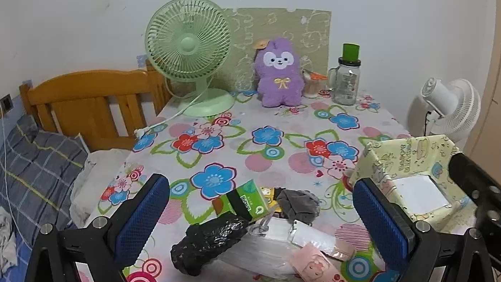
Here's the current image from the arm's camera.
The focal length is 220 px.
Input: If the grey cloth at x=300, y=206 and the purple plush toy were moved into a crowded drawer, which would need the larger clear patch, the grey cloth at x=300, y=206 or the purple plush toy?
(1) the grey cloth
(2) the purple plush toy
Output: (2)
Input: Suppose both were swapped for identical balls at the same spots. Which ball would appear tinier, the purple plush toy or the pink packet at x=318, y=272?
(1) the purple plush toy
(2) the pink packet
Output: (1)
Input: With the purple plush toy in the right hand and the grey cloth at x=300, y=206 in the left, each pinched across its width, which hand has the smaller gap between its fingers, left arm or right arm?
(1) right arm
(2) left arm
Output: (2)
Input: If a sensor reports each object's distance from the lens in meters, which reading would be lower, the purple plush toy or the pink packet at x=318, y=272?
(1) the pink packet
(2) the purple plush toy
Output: (1)
